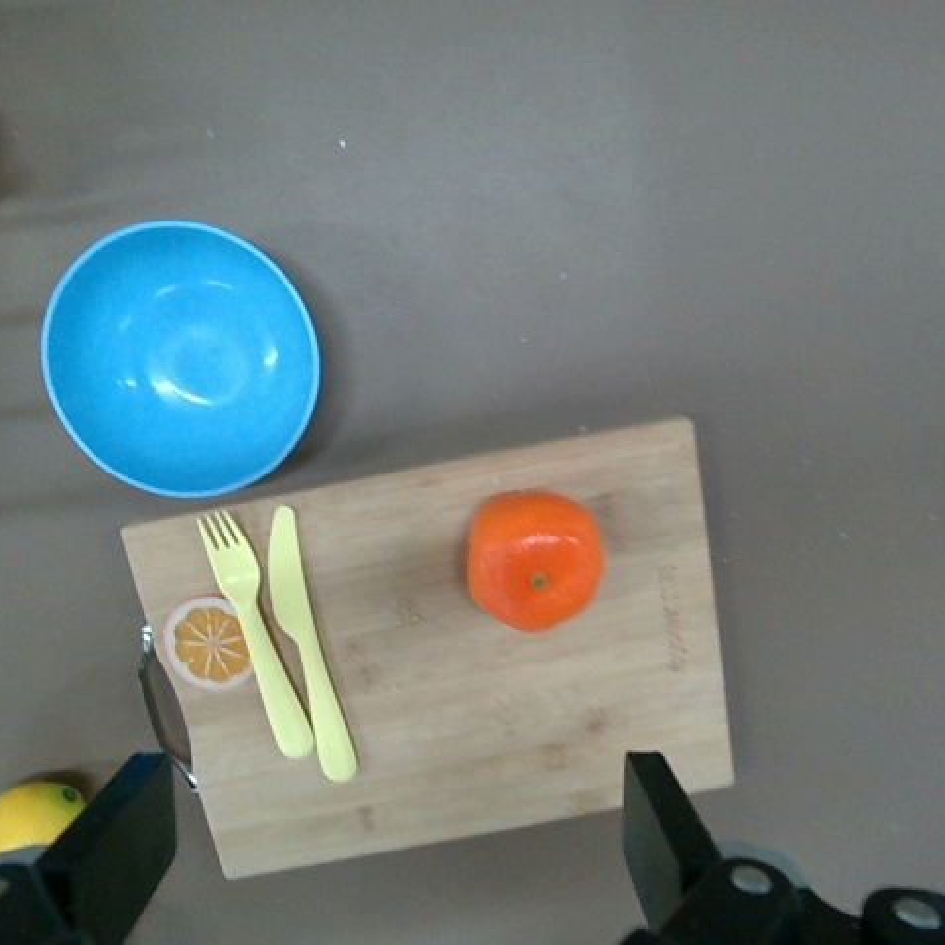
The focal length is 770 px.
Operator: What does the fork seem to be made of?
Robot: The fork seems to be made of plastic.
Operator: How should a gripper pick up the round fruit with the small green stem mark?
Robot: Close the fingers gently around its sides and lift it straight up without squeezing hard.
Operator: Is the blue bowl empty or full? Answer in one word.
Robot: Empty
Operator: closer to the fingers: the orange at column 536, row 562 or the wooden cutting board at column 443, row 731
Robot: the orange
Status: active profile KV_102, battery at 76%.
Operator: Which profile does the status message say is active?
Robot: The active profile is KV_102.
